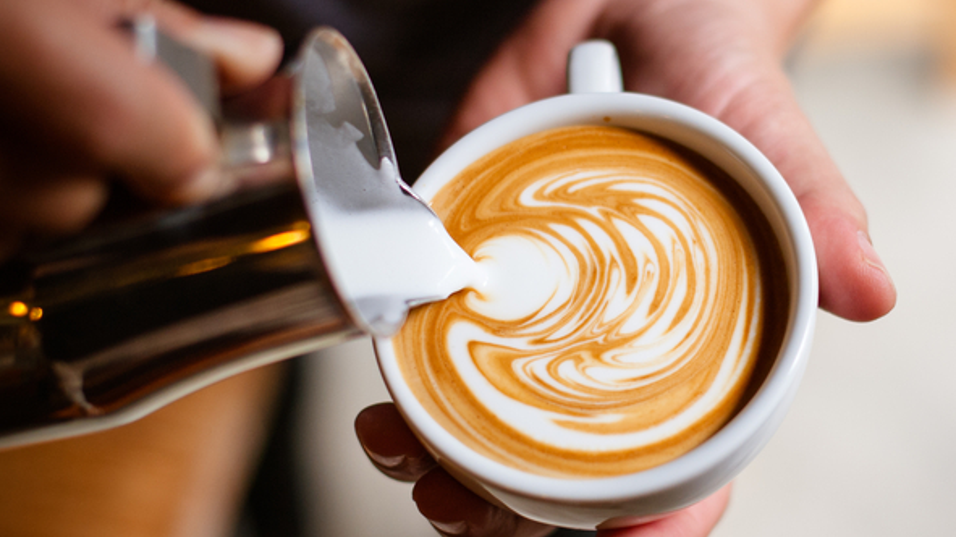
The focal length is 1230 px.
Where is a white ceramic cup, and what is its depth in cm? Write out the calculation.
Location: (744, 424)
Edge pixels: (604, 526), (657, 99)
Span in pixels = √((657 - 604)² + (526 - 99)²) = 430 px
Actual span ≈ 9.5 cm
Depth = focal length · actual span / span in pixels = 1230 · 9.5 / 430 = 27.2 cm
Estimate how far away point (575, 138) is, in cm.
31.9
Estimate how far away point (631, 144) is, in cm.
31.5
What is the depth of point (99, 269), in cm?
23.6
